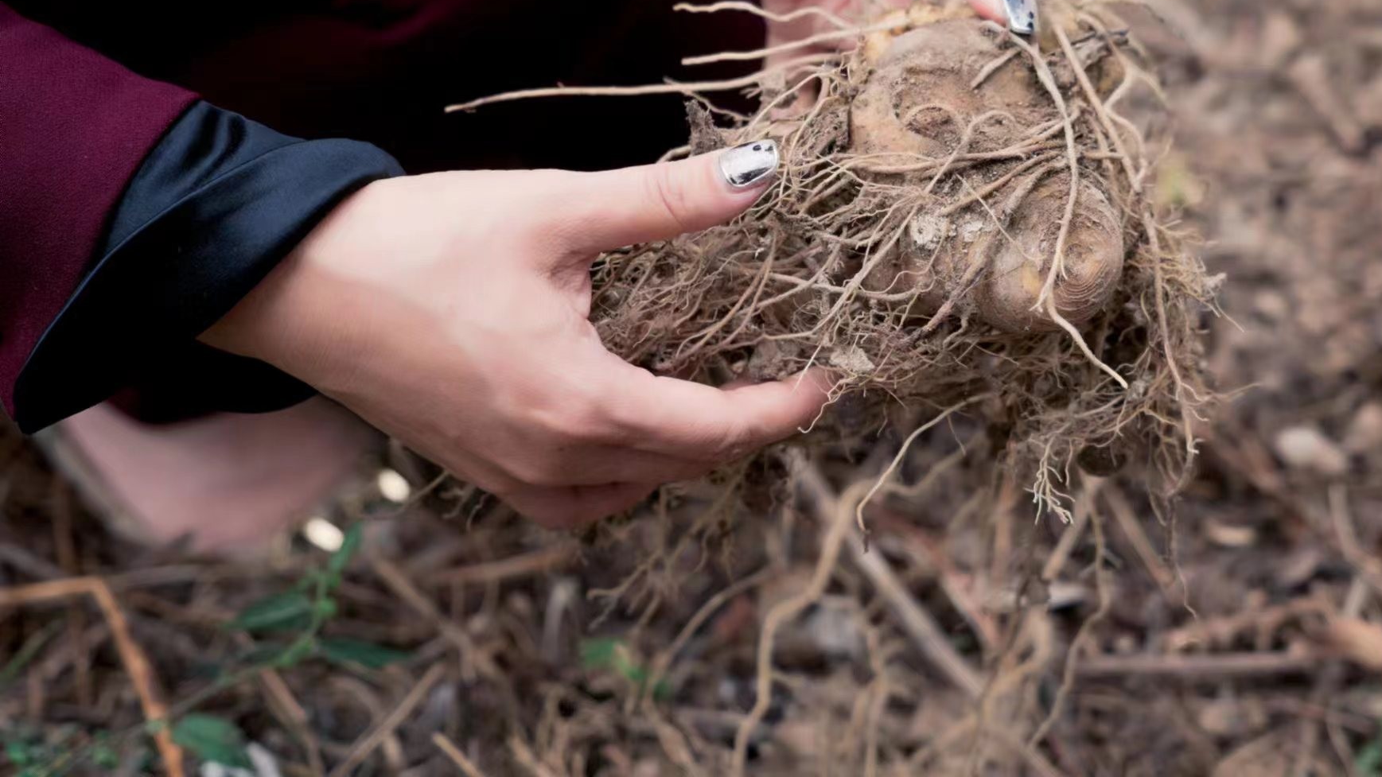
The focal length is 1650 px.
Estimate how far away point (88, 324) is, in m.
0.444
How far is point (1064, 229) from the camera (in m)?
0.476
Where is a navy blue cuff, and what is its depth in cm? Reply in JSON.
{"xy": [190, 268], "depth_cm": 44.3}
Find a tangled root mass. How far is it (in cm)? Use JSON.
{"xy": [946, 245], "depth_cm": 49.3}
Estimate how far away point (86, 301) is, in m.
0.439
